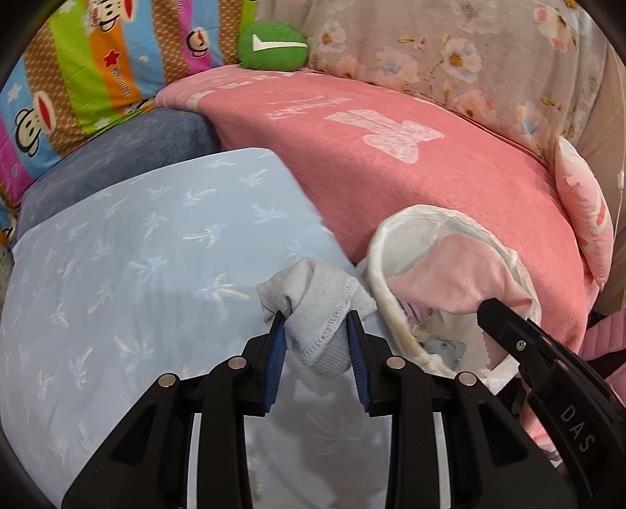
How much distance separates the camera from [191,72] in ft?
2.323

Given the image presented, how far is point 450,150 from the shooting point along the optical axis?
0.443m

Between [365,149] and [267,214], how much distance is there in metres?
0.205

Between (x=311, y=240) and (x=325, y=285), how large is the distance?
0.177 m

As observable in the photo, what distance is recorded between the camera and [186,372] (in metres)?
0.174

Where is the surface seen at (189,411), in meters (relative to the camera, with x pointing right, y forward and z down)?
(-0.044, 0.061, 0.053)

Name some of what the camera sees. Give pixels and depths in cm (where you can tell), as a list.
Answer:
- crumpled white-grey sock [319,309]: 10.7 cm
- pink cloth [454,274]: 13.4 cm
- bin [395,235]: 31.2 cm
- blue-grey cushion [117,157]
- light blue pillow [137,255]: 24.4 cm

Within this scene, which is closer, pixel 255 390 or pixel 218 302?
pixel 255 390

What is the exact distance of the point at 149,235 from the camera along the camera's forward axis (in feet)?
0.871

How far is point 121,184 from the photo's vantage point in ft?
1.098

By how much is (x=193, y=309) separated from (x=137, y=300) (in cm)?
7.6

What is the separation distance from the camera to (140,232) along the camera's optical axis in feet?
0.876

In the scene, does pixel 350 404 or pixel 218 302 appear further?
pixel 218 302

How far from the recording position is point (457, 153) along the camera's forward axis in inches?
17.39

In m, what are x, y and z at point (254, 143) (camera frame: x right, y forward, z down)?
(-0.150, 0.505, -0.262)

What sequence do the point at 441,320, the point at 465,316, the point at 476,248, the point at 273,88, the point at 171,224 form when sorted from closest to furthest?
1. the point at 476,248
2. the point at 171,224
3. the point at 465,316
4. the point at 441,320
5. the point at 273,88

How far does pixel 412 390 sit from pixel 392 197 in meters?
0.351

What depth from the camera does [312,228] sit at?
301mm
